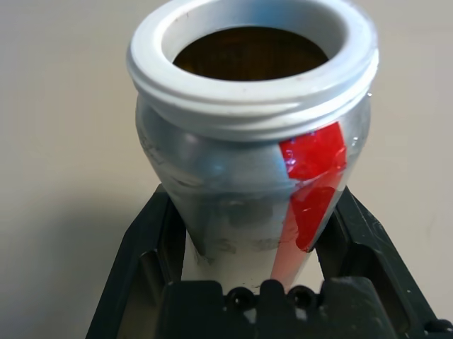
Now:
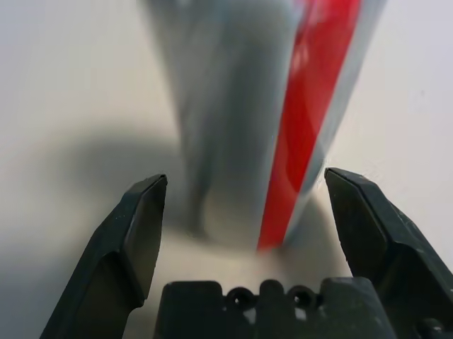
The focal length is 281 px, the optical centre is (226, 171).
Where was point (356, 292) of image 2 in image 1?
on the gripper
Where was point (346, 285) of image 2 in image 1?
on the gripper
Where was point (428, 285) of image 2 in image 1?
on the gripper
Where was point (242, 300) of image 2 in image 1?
on the gripper
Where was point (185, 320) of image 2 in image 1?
on the gripper
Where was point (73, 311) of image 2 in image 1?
on the gripper
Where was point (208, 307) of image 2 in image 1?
on the gripper
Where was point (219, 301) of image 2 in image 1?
on the gripper
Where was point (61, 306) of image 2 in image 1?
on the gripper
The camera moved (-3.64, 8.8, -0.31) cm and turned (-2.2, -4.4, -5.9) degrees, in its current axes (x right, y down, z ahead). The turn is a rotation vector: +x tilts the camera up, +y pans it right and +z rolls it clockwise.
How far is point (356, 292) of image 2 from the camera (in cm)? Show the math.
In image 1: it moves with the camera, so can't triangulate
Estimated depth ≈ 6.2 cm
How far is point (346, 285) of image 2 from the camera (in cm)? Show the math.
In image 1: it moves with the camera, so can't triangulate
Estimated depth ≈ 6.3 cm
